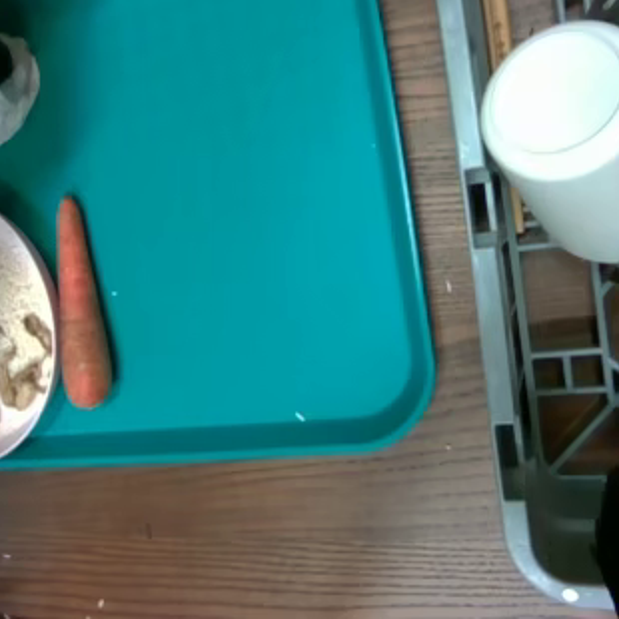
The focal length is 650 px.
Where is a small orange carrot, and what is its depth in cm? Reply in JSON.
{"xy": [84, 340], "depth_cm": 38.8}
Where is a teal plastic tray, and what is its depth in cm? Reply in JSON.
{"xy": [212, 122], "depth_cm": 37.6}
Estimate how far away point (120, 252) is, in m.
0.401
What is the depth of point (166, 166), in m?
0.388
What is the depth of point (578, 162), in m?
0.211
